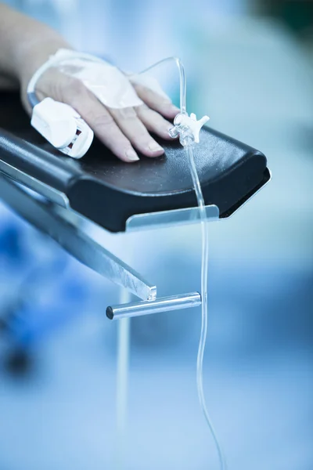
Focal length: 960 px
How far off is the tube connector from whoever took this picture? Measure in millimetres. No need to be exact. 912 millimeters
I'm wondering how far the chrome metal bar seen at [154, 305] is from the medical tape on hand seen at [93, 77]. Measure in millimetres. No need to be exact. 268 millimeters
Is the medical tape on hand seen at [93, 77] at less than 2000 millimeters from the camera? Yep
